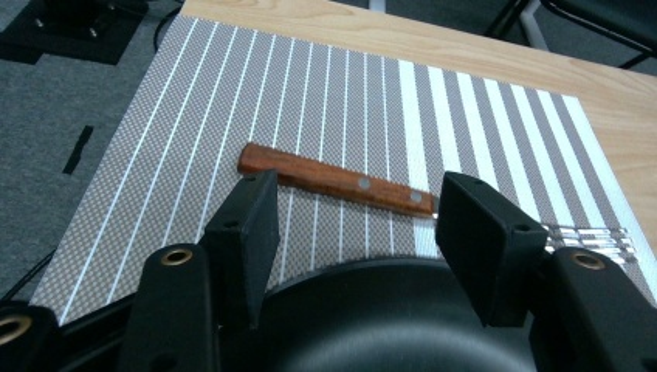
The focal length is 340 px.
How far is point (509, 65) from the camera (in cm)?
26.8
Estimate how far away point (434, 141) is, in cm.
20.6
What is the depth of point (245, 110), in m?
0.189
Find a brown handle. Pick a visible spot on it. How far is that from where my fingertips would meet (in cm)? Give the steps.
Where the fingertips would meet: at (357, 208), depth ≈ 11.4 cm
Brown handle: at (309, 174), depth ≈ 16.4 cm
Ahead = object depth − fingertip depth = 16.4 − 11.4 = 5.0 cm
Right of the fingertips ≈ -1.9 cm
Down from the fingertips ≈ -1.3 cm
Total distance = √(ahead² + right² + down²) = √(5.0² + (-1.9)² + (-1.3)²) = 5.5 cm
